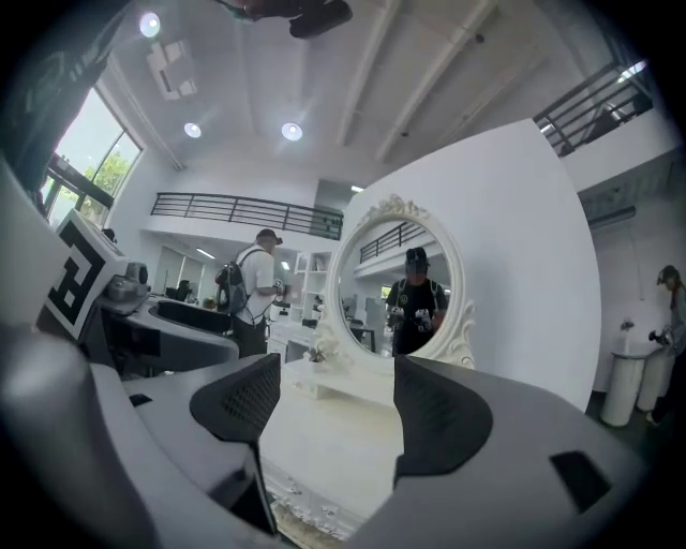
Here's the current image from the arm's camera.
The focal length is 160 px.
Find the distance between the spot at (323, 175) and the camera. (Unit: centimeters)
420.4 cm
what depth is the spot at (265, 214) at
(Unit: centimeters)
367.1 cm
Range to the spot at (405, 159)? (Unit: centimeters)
433.3 cm
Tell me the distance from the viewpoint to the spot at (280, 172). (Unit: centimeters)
389.7 cm
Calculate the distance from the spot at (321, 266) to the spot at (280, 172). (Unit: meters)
3.392 m
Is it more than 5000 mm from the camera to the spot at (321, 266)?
no
